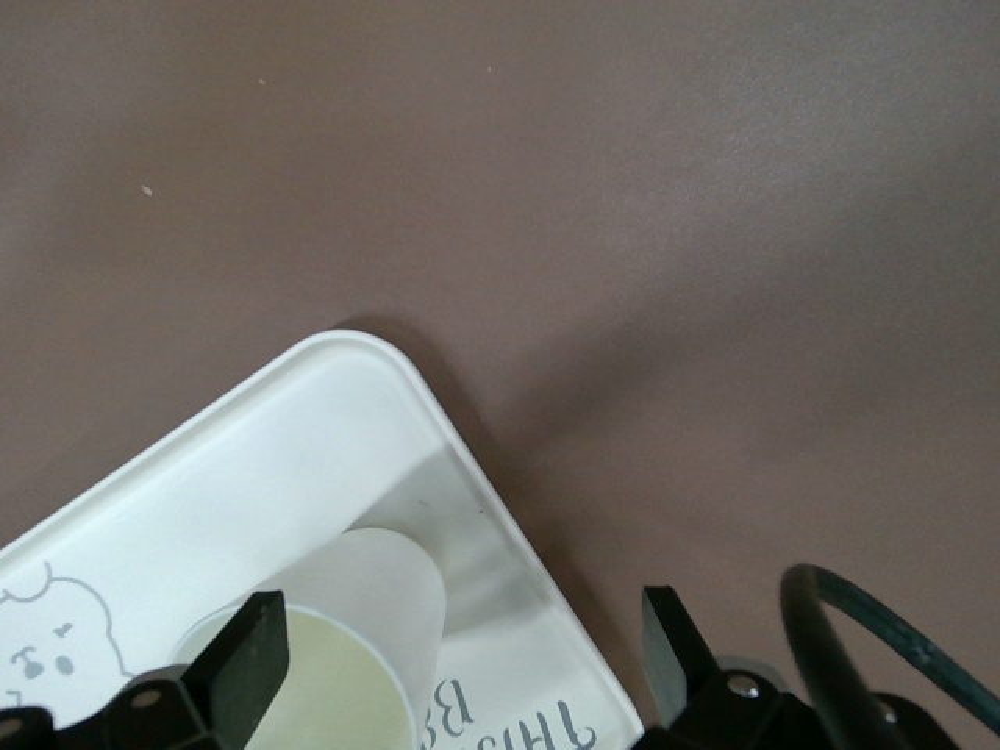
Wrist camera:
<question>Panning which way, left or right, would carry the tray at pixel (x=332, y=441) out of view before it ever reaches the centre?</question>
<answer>Right.</answer>
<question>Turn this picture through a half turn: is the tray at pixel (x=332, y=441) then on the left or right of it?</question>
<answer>Right.</answer>
